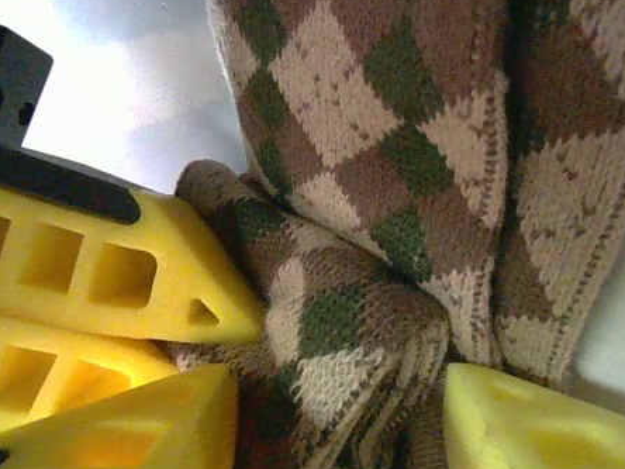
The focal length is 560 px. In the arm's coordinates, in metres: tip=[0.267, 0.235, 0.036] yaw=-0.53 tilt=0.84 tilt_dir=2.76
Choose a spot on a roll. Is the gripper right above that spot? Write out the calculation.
Roll: pixel (351, 323)
Going straight down, the gripper lands at: (341, 392)
Offset right in the image ~ 0.001 m
Offset up in the image ~ 0.017 m
Image right, in the arm's axes = (cos(yaw), sin(yaw)) = (cos(-0.53), sin(-0.53)) = (0.863, -0.506)
Image up, in the arm's axes = (-sin(yaw), cos(yaw)) = (0.506, 0.863)
Move = offset right * image right + offset up * image up = 0.001 * (0.863, -0.506) + 0.017 * (0.506, 0.863) = (0.009, 0.014) m
New position = tip + move = (0.267, 0.235) + (0.009, 0.014) = (0.276, 0.249) m
Length of the move = sqrt(0.009**2 + 0.014**2) = 0.017 m
Lined up (within 0.02 m)? 0.017 < 0.02, so yes
